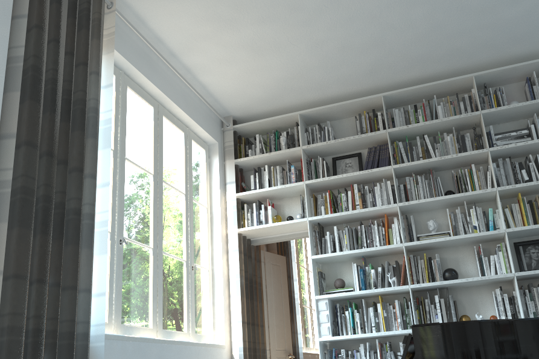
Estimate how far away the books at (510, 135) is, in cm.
485.6
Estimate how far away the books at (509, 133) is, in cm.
486.8
